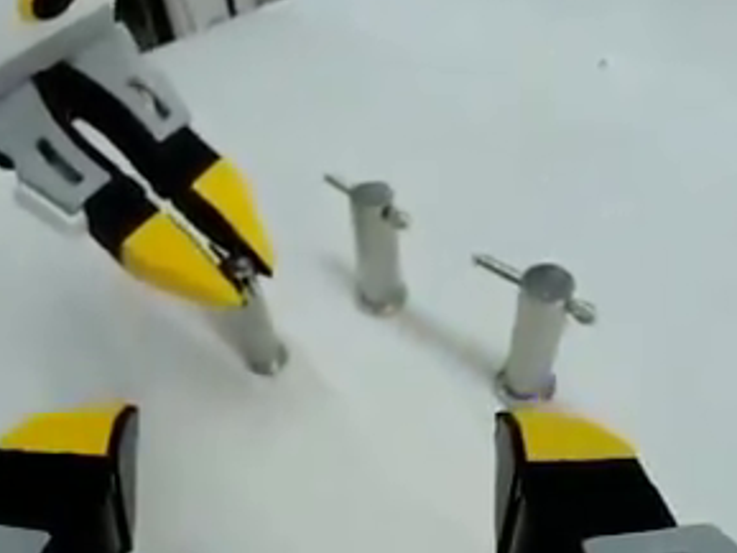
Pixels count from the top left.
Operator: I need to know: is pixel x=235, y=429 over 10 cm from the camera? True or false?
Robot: true
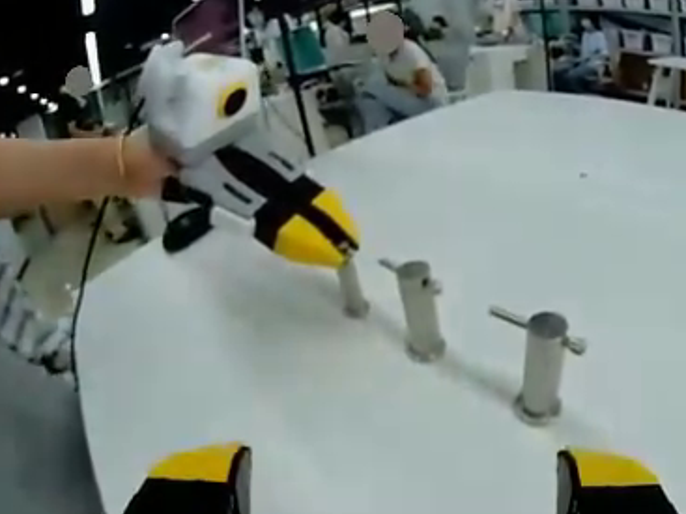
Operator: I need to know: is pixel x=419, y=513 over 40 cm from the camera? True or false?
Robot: false
